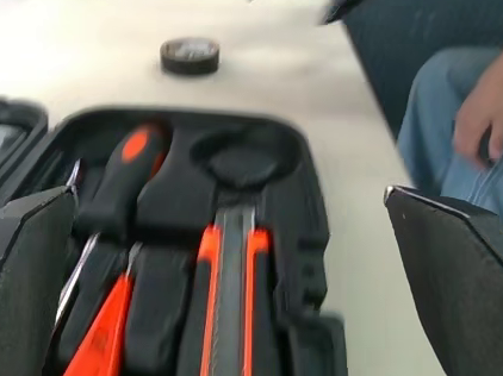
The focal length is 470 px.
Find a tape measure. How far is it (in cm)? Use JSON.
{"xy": [192, 55], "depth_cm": 39.6}
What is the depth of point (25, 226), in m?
0.075
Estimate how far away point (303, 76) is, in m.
0.383
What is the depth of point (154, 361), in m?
0.156
